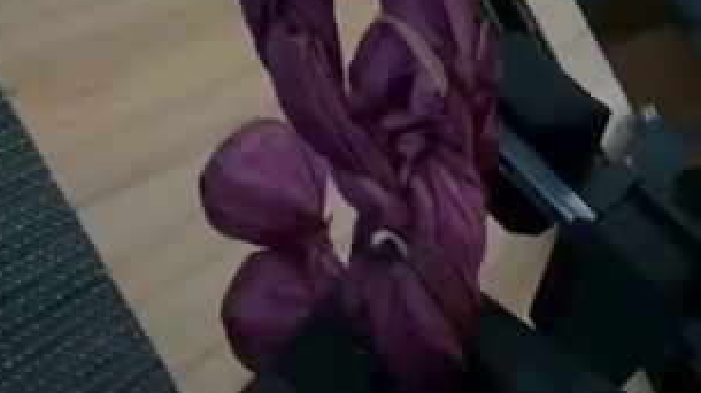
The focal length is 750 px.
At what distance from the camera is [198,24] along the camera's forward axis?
17.15 inches

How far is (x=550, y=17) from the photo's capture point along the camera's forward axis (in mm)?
683

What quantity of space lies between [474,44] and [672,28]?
2324 mm

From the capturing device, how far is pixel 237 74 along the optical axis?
1.458 feet

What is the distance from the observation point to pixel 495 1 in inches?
24.75

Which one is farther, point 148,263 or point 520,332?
point 148,263

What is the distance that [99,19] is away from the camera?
0.395 m

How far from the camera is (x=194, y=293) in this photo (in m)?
0.389

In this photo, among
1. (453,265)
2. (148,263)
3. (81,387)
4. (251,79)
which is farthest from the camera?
(251,79)

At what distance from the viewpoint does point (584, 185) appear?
18.3 cm

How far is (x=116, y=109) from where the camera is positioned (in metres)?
0.387

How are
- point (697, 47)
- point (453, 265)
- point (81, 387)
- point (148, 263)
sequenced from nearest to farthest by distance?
point (453, 265) < point (81, 387) < point (148, 263) < point (697, 47)

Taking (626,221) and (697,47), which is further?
(697,47)

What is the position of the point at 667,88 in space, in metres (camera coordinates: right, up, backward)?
(0.930, 0.318, -2.187)

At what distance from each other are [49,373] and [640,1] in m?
2.250

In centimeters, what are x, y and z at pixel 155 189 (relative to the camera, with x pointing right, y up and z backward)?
(-10.3, 0.4, -39.0)

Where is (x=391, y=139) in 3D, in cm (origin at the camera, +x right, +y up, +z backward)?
(0.5, 0.7, -8.9)

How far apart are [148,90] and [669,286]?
12.29 inches

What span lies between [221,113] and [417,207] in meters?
0.356

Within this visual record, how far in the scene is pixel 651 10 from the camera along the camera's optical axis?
87.11 inches

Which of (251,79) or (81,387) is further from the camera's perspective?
(251,79)

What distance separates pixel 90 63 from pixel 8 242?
0.347ft

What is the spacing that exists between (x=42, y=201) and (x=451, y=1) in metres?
0.307
